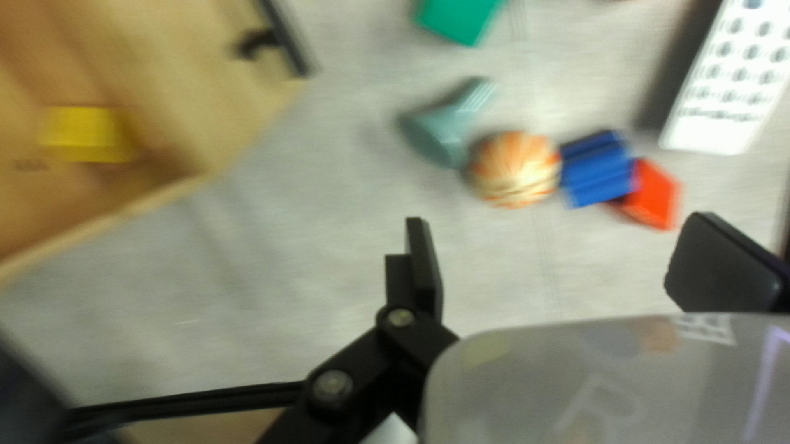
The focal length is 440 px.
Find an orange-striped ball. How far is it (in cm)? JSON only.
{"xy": [515, 168], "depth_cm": 28.3}
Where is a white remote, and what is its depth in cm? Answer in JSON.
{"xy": [735, 78], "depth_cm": 25.1}
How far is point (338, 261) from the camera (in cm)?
39.7
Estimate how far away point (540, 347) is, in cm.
7.9
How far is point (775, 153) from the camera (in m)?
0.296
